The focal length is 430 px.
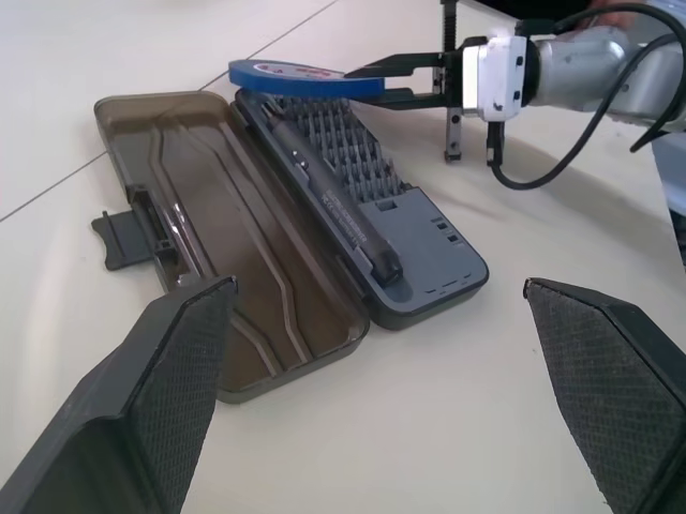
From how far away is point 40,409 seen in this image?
158 mm

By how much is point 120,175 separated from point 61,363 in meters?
0.109

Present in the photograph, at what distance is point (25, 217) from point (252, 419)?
0.154m

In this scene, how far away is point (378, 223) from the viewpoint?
249mm

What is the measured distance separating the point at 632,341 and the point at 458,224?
0.235m

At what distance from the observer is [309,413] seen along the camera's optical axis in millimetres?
185

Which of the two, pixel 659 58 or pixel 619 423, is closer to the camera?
pixel 619 423

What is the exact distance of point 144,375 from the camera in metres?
0.060

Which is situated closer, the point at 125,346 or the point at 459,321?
the point at 125,346

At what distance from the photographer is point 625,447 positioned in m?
0.067

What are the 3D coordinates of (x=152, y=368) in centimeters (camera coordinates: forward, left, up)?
(6.2, 2.8, -1.6)

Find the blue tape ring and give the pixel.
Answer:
(307,80)

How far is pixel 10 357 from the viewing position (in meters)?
0.167

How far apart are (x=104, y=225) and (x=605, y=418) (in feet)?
0.721

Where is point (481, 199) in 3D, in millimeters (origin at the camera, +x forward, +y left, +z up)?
(320, -105, 45)

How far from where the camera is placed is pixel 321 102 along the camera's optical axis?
297mm

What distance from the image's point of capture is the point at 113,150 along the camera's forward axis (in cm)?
24.0

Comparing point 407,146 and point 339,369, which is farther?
point 407,146
